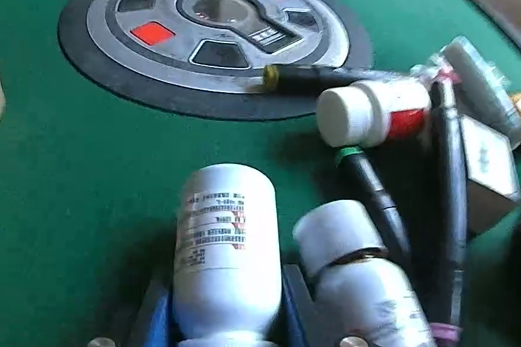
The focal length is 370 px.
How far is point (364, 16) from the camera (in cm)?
28.7
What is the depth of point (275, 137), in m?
0.18
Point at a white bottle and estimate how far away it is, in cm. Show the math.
Location: (227, 280)
Endpoints: (173, 290), (280, 290)
Span in the image = 280 - 173 = 107 px
True span ≈ 2.9 cm
Distance from the camera = focal length * true span / span in the image = 370 * 2.9 / 107 = 10.0 cm
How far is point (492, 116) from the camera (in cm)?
17.6
